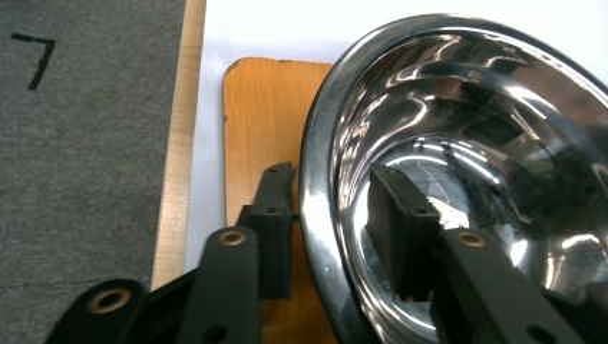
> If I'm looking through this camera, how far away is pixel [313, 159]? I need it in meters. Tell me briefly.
Pixel [313, 159] has a depth from the camera of 0.079 metres.
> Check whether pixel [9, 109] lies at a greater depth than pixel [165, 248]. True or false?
True
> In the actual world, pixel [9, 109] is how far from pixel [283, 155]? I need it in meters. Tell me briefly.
A string stretched from pixel [9, 109] to pixel [283, 155] would measure 0.978 metres.
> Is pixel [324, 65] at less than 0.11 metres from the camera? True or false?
False
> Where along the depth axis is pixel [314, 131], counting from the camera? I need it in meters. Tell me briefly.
In this image, the depth of pixel [314, 131] is roughly 0.083 metres.
